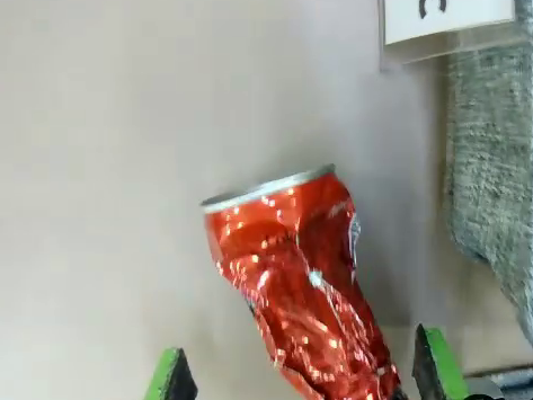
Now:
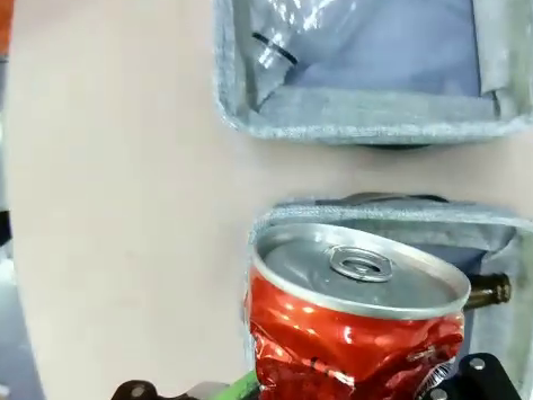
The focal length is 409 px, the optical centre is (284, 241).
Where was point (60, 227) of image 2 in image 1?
[32, 378]
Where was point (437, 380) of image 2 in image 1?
on the gripper
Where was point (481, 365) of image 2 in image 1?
on the gripper
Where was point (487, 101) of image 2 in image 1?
out of view
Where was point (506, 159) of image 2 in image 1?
out of view
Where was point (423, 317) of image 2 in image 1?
moved
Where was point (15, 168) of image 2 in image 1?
out of view
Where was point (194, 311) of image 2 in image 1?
out of view
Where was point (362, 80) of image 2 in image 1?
out of view
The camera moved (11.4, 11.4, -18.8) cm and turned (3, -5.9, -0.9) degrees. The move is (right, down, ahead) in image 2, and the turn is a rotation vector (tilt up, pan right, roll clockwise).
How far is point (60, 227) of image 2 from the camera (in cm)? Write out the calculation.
Match in image 1: (32, 378)
Lens distortion: too large to triangulate
Estimated depth: about 41.7 cm
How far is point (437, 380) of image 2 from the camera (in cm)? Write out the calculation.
Match in image 1: it moves with the camera, so can't triangulate
Estimated depth: about 10.5 cm
